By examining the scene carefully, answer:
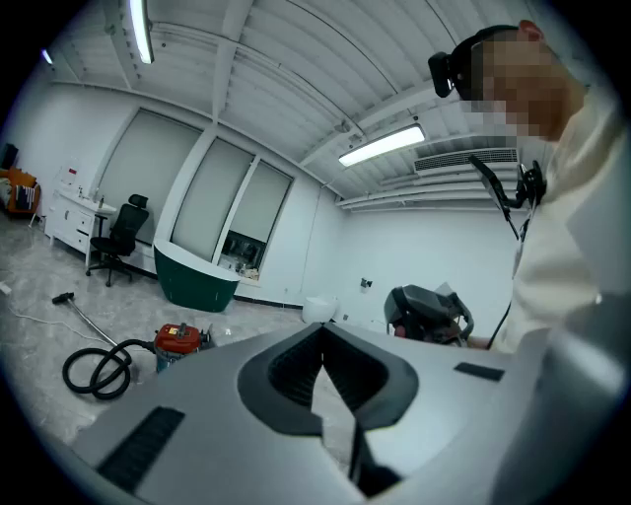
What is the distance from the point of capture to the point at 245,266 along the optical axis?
259.6 cm

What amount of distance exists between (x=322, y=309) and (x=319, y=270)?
93.4 centimetres

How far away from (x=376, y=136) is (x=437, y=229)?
157.9 cm

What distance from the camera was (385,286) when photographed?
2.264 meters

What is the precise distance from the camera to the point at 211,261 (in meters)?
2.145

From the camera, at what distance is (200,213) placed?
204.6cm

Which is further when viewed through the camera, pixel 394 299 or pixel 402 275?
pixel 402 275

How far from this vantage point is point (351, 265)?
293.1cm

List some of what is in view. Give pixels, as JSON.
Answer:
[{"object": "vacuum", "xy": [178, 339]}]

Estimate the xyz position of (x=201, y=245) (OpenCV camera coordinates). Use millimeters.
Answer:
(-1959, -120, 2114)

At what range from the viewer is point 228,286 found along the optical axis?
1.749 metres

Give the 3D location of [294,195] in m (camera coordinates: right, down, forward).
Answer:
(-0.482, -1.101, 2.775)

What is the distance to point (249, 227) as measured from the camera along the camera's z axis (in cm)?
255.4

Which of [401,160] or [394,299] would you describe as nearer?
[394,299]

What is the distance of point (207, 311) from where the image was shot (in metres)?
1.625

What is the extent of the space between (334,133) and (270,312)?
116.28 inches

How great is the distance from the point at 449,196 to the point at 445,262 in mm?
899
